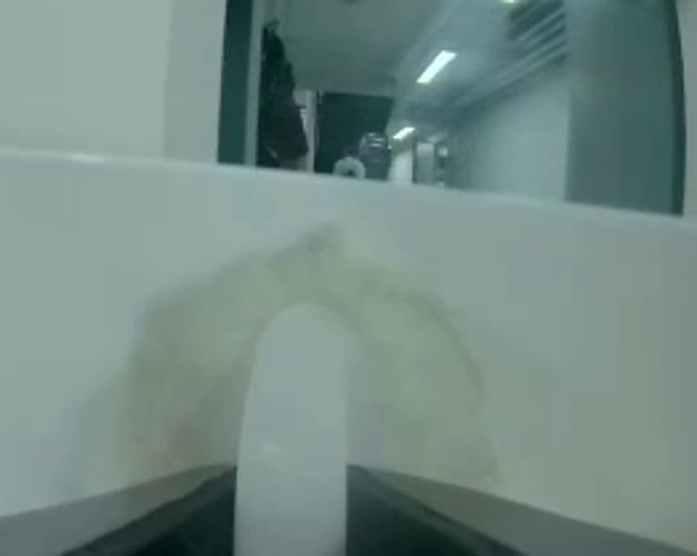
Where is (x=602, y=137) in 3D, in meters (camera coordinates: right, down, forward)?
(0.628, -0.339, 0.876)

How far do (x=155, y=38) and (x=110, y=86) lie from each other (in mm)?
42

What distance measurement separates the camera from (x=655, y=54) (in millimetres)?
723

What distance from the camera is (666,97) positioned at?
0.72 meters

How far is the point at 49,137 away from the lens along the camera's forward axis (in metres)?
0.21

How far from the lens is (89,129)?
21.6cm

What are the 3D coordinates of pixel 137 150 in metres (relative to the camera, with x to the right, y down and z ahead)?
(-0.131, -0.080, 0.224)

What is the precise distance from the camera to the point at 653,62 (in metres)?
0.73

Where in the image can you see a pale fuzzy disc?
[429,333]

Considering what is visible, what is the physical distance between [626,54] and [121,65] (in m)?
1.07

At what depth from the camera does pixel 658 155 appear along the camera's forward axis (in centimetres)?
75.5

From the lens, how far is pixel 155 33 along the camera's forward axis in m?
0.21

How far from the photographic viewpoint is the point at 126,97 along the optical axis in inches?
8.53
